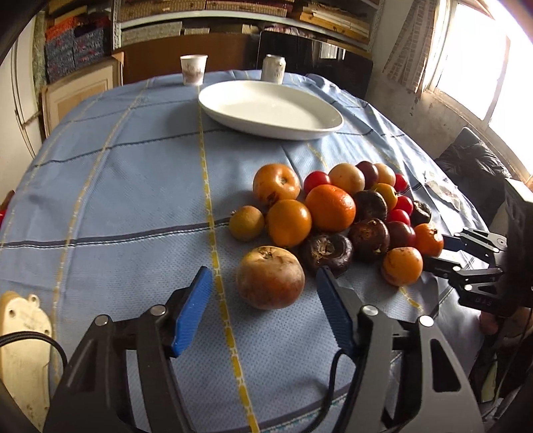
**Question:** If pixels are streamed from the bottom row upward, does the brownish round fruit at 270,278 arrive before the paper cup?
**Answer:** yes

**Question:** With view-space z negative in front of the camera, would the brownish round fruit at 270,278 or the paper cup have a z of smaller magnitude? Answer the brownish round fruit at 270,278 or the paper cup.
**Answer:** the brownish round fruit

**Question:** Does reaching the paper cup with the camera take a longer move than reaching the brownish round fruit at 270,278?
**Answer:** yes

